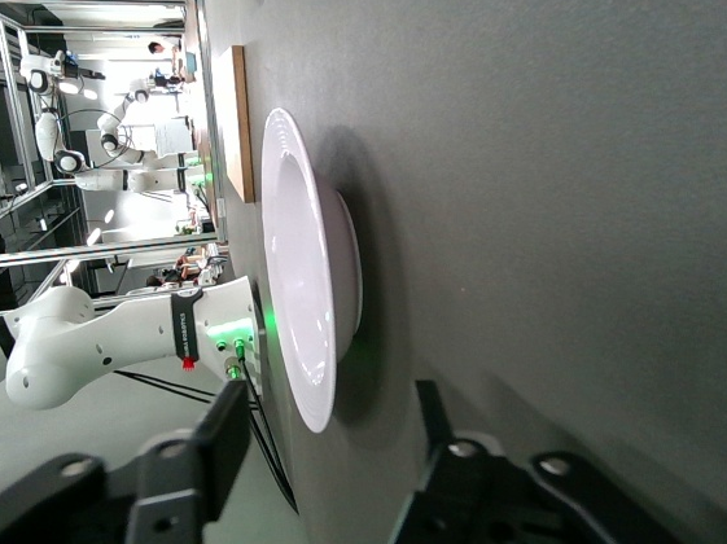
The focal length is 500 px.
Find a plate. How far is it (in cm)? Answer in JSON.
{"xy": [309, 320], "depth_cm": 39.1}
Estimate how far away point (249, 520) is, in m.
0.702
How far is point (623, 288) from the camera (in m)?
0.121
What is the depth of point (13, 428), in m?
0.897
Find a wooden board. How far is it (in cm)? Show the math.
Pixel: (227, 68)
Edge pixels: (227, 51), (238, 192)
Span in pixels = sqrt((238 - 227)^2 + (192 - 51)^2) = 141 px
Physical span: about 23.2 cm
Distance from the camera = focal length * physical span / span in pixels = 500 * 23.2 / 141 = 82.3 cm
